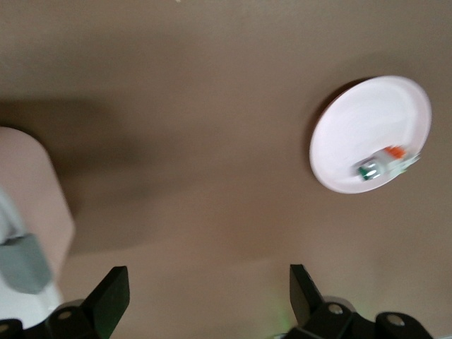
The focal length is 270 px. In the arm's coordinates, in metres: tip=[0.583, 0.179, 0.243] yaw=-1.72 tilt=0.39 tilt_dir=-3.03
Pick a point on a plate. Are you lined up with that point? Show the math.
Plate: at (383, 112)
Where the gripper would land: (198, 129)
Offset right in the picture: about 0.275 m
Offset up in the picture: about 0.013 m
Picture right, in the arm's axes = (cos(yaw), sin(yaw)) = (cos(-1.72), sin(-1.72)) = (-0.149, -0.989)
Picture up, in the arm's axes = (-sin(yaw), cos(yaw)) = (0.989, -0.149)
Move = offset right * picture right + offset up * picture up = 0.275 * (-0.149, -0.989) + 0.013 * (0.989, -0.149) = (-0.028, -0.274) m
New position = tip + move = (0.583, 0.179) + (-0.028, -0.274) = (0.555, -0.095) m
Distance to move = sqrt((-0.028)^2 + (-0.274)^2) = 0.275 m
Lined up (within 0.02 m)? 0.275 >= 0.02, so no
